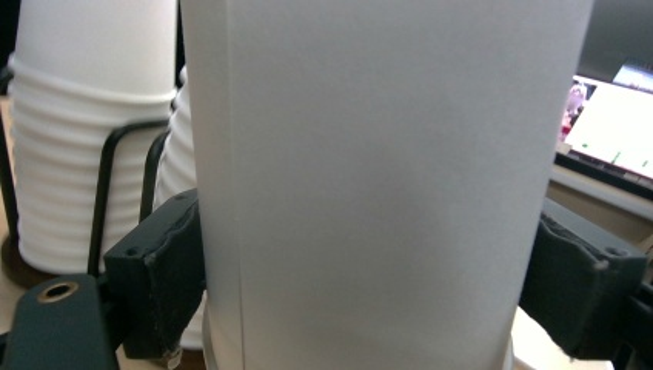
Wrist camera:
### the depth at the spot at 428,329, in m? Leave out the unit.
0.062

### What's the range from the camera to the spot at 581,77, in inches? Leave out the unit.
65.2

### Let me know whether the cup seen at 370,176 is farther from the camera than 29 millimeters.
yes

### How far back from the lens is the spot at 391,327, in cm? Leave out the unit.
6.1

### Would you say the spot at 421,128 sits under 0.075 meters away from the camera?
yes

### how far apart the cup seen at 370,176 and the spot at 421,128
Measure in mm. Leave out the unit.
10

